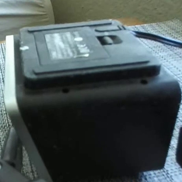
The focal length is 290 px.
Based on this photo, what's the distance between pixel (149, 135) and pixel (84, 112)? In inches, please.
About 1.4 in apart.
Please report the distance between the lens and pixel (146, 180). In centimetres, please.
Pixel (146, 180) sits about 17.0 cm away.
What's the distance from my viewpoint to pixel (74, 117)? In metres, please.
Estimated at 0.127 m.
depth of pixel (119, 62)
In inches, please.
Around 5.2 in.
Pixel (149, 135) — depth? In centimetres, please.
Its depth is about 14.2 cm.
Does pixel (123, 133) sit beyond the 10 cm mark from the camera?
yes
